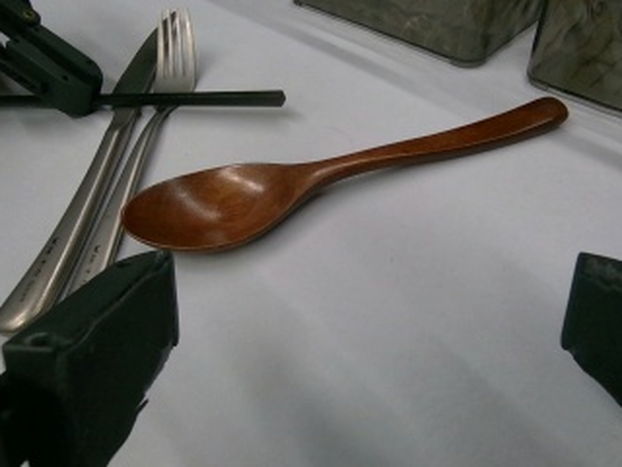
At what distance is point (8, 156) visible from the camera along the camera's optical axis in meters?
0.227

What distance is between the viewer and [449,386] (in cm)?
11.7

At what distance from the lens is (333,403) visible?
0.121 metres

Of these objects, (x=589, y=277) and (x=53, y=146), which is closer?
(x=589, y=277)

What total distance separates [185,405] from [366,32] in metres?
0.213

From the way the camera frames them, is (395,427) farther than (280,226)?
No

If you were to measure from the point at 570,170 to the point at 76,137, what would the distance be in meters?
0.234

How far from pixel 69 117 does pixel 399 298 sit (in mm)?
211

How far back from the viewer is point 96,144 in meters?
0.218

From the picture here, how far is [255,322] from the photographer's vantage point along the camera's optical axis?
14.1 centimetres

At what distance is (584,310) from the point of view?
8.3 cm

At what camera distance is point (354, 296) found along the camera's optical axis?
140mm

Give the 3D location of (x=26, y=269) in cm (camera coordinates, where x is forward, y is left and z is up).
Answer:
(17.4, 11.6, -1.5)

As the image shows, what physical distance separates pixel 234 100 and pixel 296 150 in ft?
0.155

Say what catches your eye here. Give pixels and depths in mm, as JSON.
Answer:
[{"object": "bins", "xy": [615, 59], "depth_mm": 159}, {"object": "spoon", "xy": [304, 183], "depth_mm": 161}]

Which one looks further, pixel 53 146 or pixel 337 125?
pixel 53 146

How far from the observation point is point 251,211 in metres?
0.158

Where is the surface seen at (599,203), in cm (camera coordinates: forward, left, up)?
(14.5, -10.2, 1.1)
